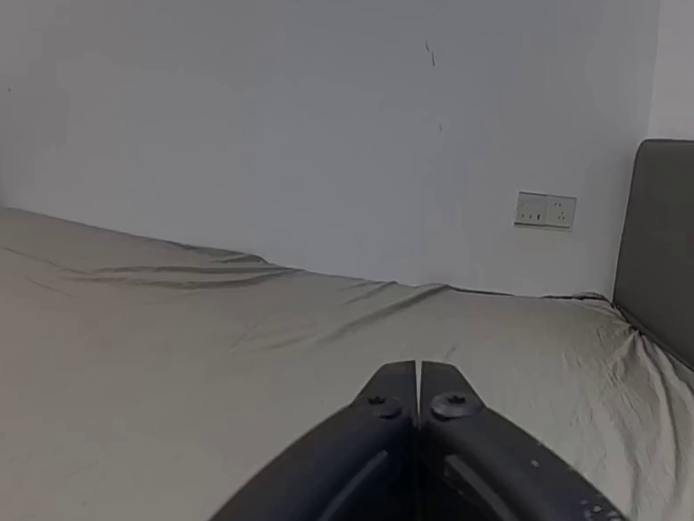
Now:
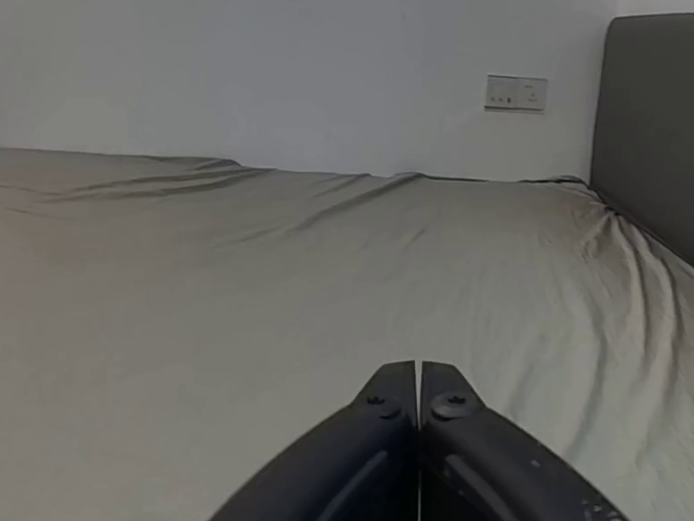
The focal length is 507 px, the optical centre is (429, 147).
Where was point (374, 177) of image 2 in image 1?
[402, 286]
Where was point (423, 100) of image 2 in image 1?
[454, 213]
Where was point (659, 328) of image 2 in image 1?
[688, 454]
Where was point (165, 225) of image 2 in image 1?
[195, 322]
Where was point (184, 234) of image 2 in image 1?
[215, 335]
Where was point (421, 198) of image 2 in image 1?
[449, 312]
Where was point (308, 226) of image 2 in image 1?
[340, 336]
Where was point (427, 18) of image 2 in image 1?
[464, 132]
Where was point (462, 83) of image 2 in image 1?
[494, 199]
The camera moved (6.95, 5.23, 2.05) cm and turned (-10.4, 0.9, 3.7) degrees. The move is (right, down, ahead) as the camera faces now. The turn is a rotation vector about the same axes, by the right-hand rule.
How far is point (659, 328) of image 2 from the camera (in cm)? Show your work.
In image 1: (688, 454)
Lens distortion: too large to triangulate
Depth by eye ≈ 69.1 cm
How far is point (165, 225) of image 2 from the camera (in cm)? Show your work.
In image 1: (195, 322)
Lens distortion: too large to triangulate
Depth by eye ≈ 93.3 cm
